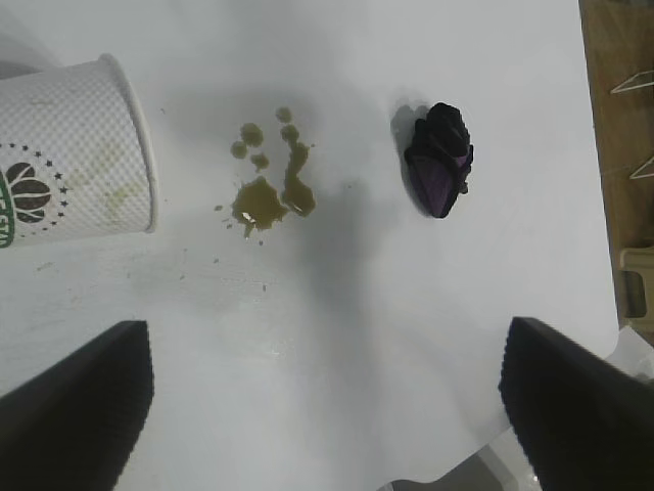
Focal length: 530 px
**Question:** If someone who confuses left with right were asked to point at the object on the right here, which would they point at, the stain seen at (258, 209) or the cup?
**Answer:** the cup

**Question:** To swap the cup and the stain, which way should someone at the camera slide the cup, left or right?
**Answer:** right

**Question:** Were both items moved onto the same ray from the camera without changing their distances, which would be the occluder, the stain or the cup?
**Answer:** the cup

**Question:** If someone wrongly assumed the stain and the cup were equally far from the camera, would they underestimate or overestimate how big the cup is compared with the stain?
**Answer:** overestimate

